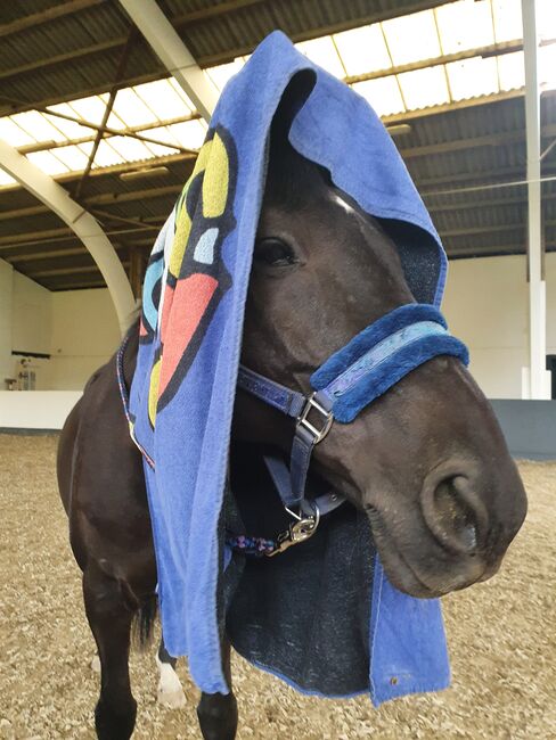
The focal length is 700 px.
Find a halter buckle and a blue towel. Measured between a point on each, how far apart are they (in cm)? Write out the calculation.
Halter buckle: pixel (311, 426), depth ≈ 78.1 cm
Blue towel: pixel (212, 364), depth ≈ 81.3 cm
Gap in the image plane ≈ 13.3 cm
Depth gap = 81.3 - 78.1 = 3.2 cm
Straight-line distance = √(gap in the image plane² + depth gap²) = √(13.3² + 3.2²) = 13.7 cm
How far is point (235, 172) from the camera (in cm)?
81.4
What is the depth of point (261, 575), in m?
1.05
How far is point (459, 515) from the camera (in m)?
0.71
